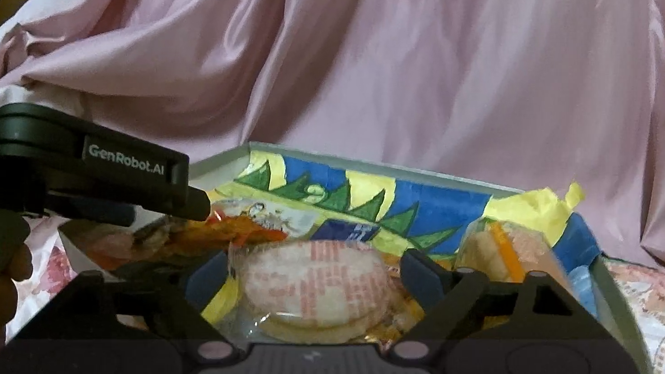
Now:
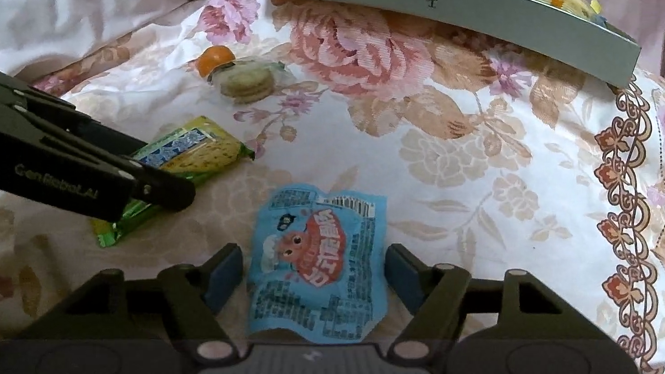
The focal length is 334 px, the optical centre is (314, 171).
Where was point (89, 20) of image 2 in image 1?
out of view
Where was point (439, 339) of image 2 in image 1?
on the gripper
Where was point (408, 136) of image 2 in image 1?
out of view
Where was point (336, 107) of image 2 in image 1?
out of view
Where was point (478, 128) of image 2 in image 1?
out of view
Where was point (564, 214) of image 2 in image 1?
out of view
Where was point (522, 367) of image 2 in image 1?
on the gripper
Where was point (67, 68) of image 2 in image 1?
out of view
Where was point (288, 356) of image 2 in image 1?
on the gripper
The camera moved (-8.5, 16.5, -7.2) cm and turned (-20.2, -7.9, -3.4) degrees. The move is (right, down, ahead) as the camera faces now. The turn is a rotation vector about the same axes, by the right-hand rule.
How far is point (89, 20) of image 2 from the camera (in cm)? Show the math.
Same point in image 1: out of view, so can't triangulate
Depth ≈ 28.4 cm
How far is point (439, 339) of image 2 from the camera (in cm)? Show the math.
Same point in image 1: it moves with the camera, so can't triangulate
Depth ≈ 5.8 cm
